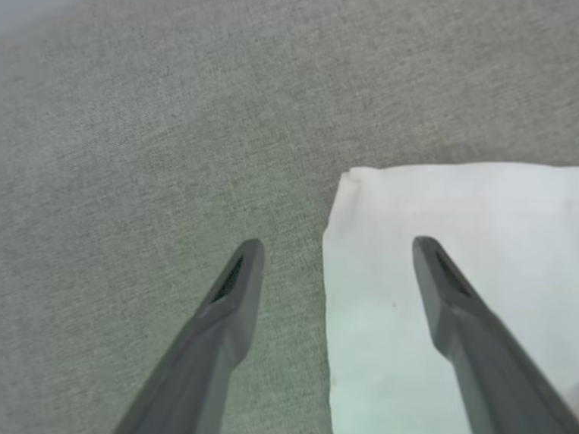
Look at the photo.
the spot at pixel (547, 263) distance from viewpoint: 14.7 cm
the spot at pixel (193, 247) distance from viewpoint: 18.8 cm
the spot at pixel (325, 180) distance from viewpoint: 17.3 cm
